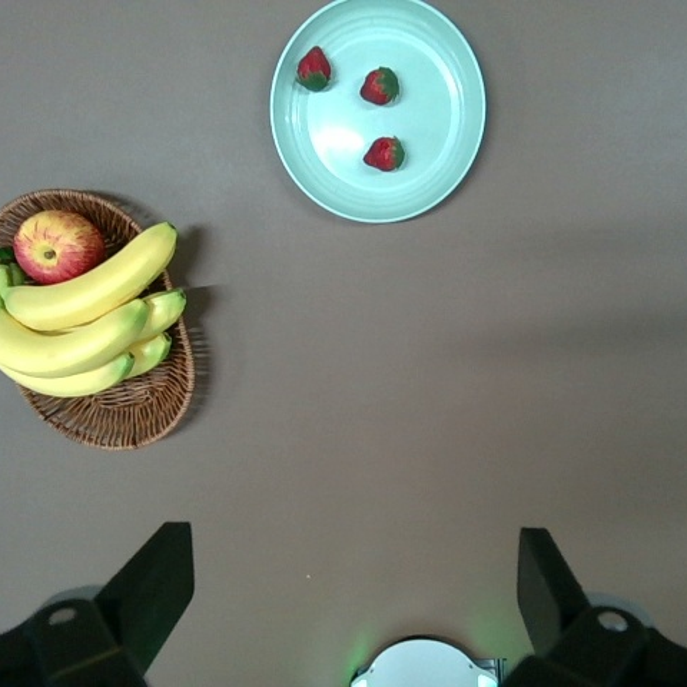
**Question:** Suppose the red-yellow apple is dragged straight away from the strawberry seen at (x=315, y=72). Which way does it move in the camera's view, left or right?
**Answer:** left

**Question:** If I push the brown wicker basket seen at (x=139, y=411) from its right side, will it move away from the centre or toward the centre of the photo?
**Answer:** away from the centre

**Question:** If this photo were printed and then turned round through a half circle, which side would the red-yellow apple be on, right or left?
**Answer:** right

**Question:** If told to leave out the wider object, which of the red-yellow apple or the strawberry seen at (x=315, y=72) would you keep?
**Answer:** the strawberry

